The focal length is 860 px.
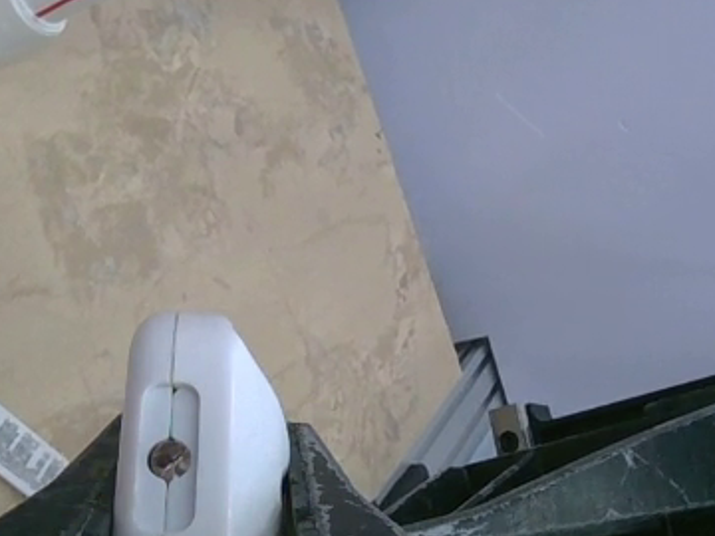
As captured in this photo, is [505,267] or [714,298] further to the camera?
[505,267]

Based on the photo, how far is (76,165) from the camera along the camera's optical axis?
41.0 cm

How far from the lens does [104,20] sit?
45.1 centimetres

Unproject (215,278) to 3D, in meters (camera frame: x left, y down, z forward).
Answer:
(0.083, 0.006, 0.489)

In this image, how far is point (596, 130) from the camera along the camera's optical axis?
723mm

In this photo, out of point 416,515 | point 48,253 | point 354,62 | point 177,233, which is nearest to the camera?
point 416,515

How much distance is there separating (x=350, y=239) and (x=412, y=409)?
145 mm

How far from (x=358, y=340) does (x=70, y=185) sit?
0.277m

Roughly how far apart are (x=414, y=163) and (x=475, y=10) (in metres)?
0.141

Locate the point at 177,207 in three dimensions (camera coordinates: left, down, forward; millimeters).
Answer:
(102, -34, 473)

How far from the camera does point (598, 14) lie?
2.275 feet

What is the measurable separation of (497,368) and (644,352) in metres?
0.132

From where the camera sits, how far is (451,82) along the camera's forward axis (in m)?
0.752

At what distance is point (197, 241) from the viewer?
48.4cm

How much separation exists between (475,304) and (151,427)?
0.726 metres

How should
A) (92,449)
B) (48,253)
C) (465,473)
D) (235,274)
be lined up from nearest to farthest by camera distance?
(92,449)
(465,473)
(48,253)
(235,274)

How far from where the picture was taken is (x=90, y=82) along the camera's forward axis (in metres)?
0.433

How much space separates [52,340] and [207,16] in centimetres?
25.6

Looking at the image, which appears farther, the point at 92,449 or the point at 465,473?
the point at 465,473

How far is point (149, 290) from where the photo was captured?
0.438 metres

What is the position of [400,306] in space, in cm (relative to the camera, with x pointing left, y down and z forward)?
(-3.2, 3.2, 69.5)

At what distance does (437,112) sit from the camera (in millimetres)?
766

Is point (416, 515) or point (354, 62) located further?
point (354, 62)
